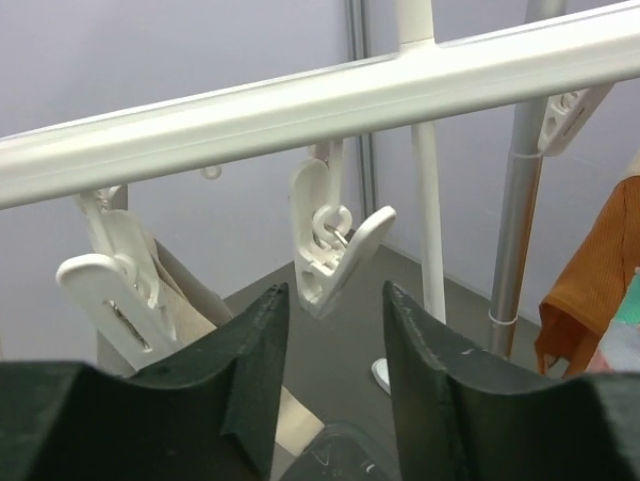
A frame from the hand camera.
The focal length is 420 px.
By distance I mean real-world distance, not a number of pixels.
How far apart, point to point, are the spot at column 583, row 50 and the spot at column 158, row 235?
27.2 inches
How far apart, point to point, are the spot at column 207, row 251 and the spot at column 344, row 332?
11.5 inches
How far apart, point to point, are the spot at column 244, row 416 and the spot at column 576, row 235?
26.2 inches
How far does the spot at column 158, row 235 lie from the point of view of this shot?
27.8 inches
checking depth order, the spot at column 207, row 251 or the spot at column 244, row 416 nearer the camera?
the spot at column 244, row 416
